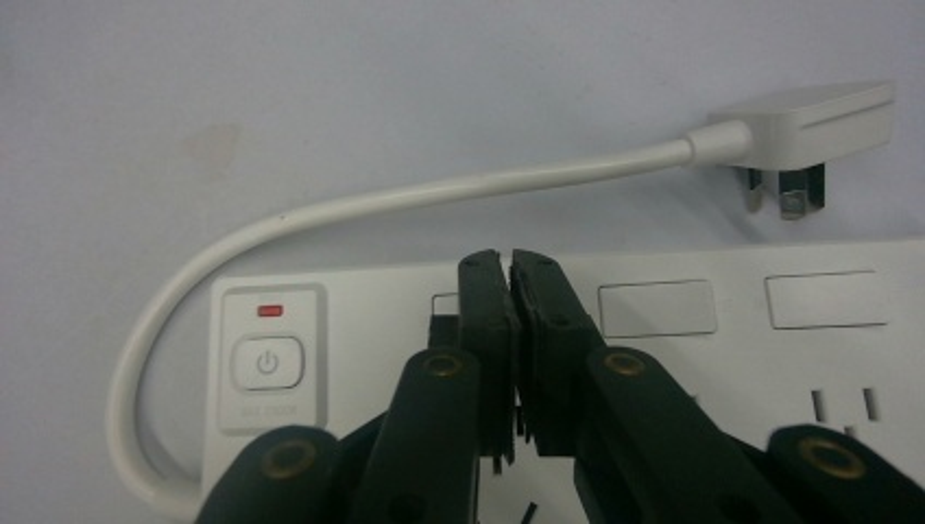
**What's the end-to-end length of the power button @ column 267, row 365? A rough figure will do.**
Approx. 18 millimetres.

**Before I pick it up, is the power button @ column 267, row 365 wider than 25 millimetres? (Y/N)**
N.

